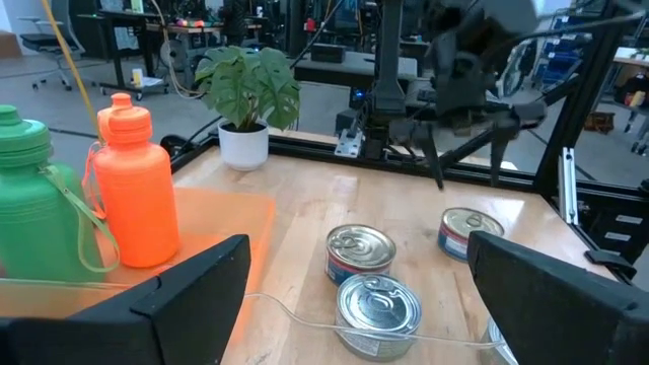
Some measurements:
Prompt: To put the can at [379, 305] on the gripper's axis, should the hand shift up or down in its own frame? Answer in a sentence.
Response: Go down.

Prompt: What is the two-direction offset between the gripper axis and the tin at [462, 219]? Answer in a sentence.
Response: It's 18.5 cm right and 15.2 cm down.

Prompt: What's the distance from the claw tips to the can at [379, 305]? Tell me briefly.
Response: approx 24.4 cm

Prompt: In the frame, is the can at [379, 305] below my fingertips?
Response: Yes.

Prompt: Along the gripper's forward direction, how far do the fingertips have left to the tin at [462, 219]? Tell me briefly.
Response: Around 33.3 cm forward.

